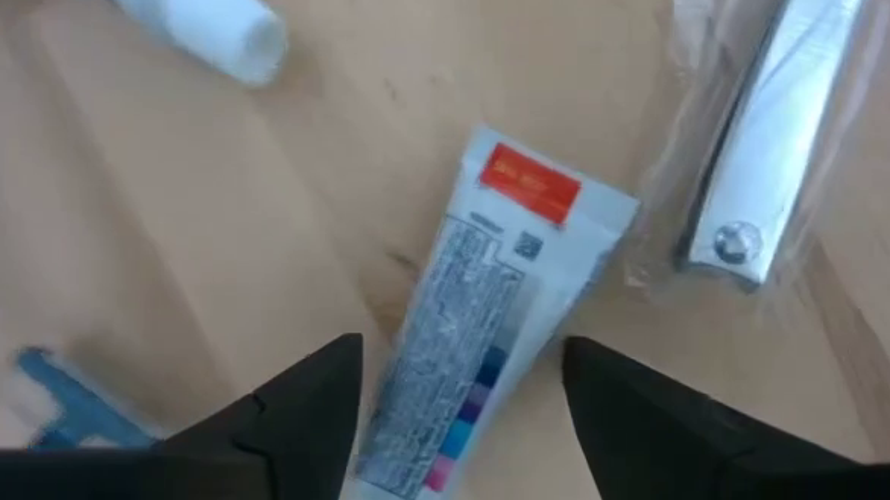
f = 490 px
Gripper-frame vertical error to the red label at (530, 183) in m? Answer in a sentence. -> The end-effector-frame vertical offset from the gripper line to the red label at (530, 183) comes out to 0.037 m up.
